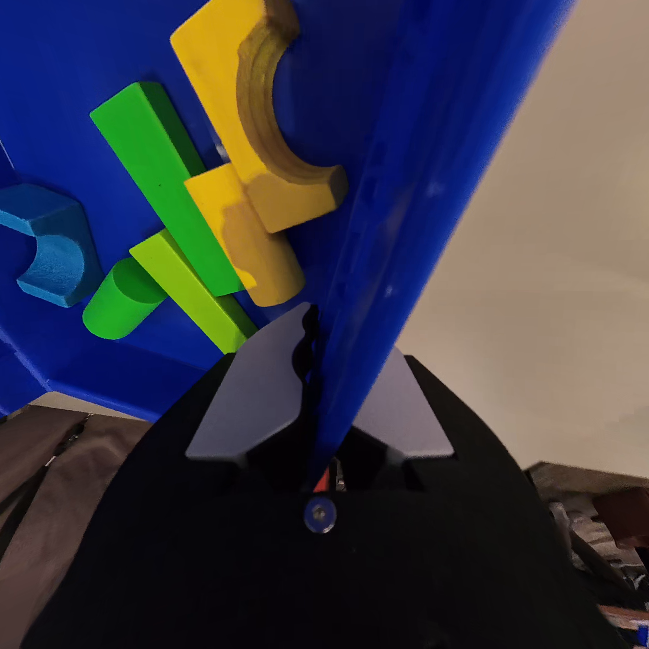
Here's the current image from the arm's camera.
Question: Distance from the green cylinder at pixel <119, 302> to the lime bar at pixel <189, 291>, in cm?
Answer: Around 4.0 cm

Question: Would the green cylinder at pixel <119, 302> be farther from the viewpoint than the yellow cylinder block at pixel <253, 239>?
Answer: Yes

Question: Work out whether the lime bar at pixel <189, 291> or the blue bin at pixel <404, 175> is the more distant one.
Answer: The lime bar

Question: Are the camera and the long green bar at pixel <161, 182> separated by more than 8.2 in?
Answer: No

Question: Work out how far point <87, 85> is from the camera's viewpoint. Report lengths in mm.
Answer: Around 117 mm

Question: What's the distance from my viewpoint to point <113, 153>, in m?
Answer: Around 0.134 m

